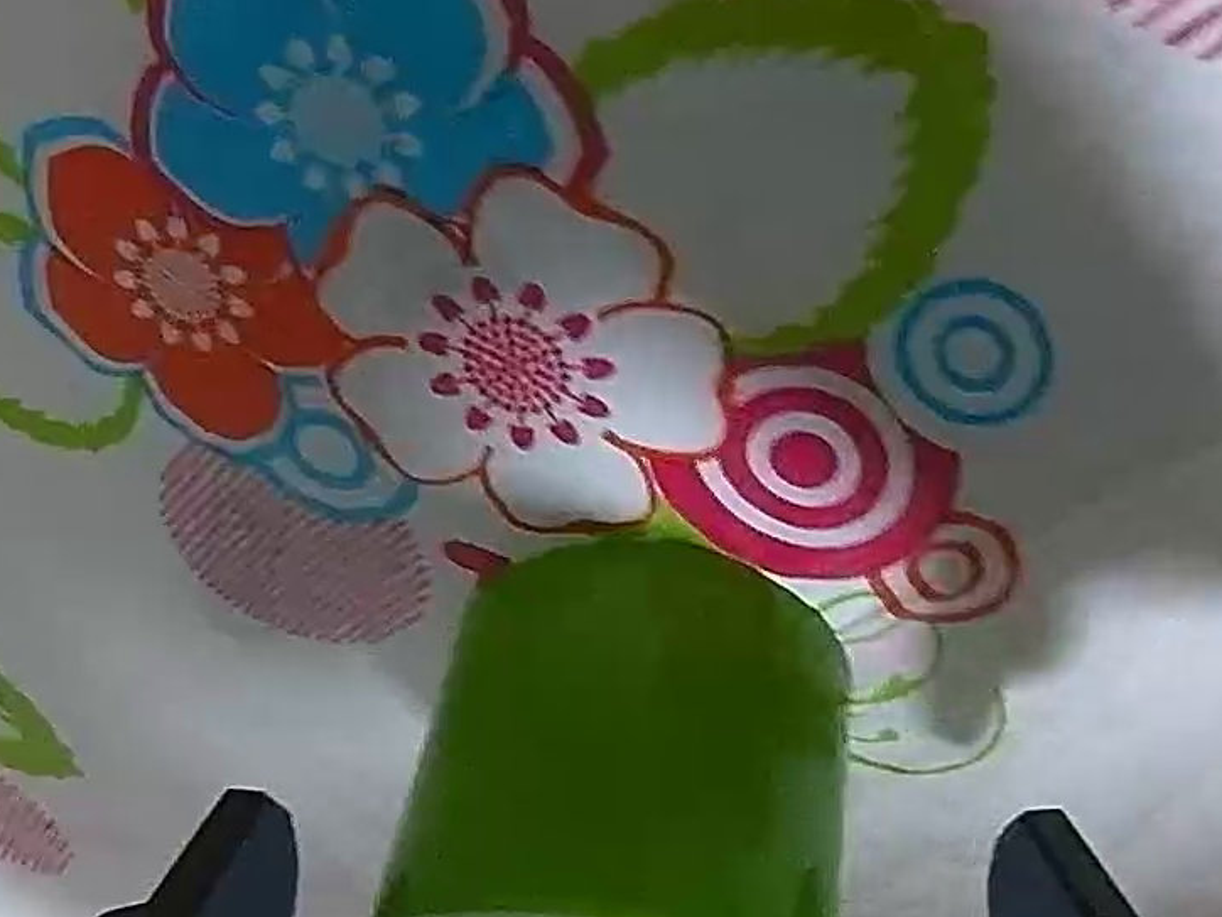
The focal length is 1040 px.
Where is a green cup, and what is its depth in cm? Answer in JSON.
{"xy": [610, 895], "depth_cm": 8.7}
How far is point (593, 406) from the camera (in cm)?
10.4
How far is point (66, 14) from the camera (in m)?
0.082
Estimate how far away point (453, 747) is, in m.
0.105
